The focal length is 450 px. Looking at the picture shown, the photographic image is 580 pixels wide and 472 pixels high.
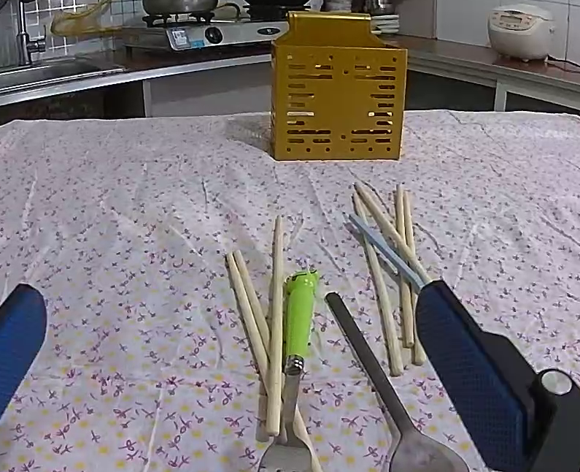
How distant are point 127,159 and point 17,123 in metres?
0.280

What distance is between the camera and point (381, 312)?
0.934ft

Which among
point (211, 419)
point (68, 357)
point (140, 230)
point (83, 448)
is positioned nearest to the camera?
point (83, 448)

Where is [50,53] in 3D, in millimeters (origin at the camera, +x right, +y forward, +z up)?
(-807, 1282, 602)

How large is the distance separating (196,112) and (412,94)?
809 mm

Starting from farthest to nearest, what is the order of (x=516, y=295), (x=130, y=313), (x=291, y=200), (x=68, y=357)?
(x=291, y=200) > (x=516, y=295) > (x=130, y=313) > (x=68, y=357)

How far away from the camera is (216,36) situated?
119.7cm

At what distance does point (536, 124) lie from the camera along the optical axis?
2.180 feet

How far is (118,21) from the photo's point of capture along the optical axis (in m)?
1.440

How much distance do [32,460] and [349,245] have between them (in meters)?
0.267

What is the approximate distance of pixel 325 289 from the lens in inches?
12.04

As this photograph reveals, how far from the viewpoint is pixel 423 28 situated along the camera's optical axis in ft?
6.413

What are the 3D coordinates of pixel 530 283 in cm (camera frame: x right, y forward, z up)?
(18.2, 30.6, -4.2)

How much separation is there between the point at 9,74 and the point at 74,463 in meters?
1.296

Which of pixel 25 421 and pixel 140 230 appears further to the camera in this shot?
pixel 140 230

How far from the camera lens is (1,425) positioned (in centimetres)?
17.6

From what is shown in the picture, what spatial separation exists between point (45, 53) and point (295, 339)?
145.5cm

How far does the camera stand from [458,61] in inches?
52.60

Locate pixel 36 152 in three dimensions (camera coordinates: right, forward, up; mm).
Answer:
(-313, 490, 97)

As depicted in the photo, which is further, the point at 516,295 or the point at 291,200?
the point at 291,200

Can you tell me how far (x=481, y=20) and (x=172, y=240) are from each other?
1.929 m

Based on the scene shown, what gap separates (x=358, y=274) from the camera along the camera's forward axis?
0.321 m

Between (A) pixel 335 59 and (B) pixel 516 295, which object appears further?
(A) pixel 335 59
